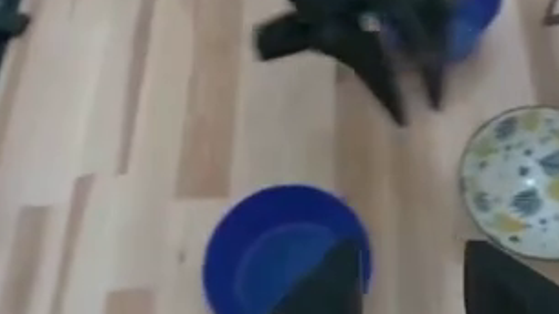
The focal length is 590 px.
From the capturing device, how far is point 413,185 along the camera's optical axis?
1.526 ft

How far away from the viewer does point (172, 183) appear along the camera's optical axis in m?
0.503

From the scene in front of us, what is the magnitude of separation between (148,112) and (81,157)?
0.068m

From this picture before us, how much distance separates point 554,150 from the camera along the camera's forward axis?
1.409 ft

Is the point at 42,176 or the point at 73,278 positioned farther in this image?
the point at 42,176

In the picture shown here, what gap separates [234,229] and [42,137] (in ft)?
0.692

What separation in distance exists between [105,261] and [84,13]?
0.261 meters

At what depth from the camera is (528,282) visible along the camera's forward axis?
0.082m

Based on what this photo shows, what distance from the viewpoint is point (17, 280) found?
48.7 centimetres

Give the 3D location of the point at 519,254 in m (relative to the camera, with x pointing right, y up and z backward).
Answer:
(0.177, -0.072, -0.419)

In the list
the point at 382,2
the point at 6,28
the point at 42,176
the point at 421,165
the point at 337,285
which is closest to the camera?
the point at 337,285

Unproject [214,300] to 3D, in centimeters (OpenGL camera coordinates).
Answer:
(-4.4, -10.0, -42.5)

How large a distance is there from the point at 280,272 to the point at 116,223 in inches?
5.61

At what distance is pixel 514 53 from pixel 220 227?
0.970ft

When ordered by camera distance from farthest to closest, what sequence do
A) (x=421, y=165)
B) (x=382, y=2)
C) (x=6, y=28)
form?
(x=6, y=28), (x=421, y=165), (x=382, y=2)

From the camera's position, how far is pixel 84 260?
485 millimetres

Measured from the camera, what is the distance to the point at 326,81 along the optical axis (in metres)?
0.525

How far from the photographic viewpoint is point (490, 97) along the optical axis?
0.489m

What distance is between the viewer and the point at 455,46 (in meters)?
0.504

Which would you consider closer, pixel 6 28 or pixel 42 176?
pixel 42 176

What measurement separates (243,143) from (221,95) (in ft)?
0.178

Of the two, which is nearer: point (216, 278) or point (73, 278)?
point (216, 278)

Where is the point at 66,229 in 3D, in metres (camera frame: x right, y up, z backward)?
(-0.168, -0.058, -0.501)
